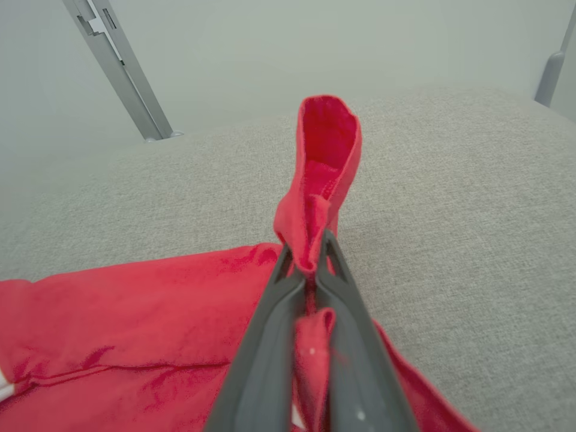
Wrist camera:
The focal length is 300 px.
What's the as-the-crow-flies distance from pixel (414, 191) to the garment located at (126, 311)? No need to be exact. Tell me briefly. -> approx 21 cm
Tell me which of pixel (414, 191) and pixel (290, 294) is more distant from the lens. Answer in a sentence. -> It would be pixel (414, 191).
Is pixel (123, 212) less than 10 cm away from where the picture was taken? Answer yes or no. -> No
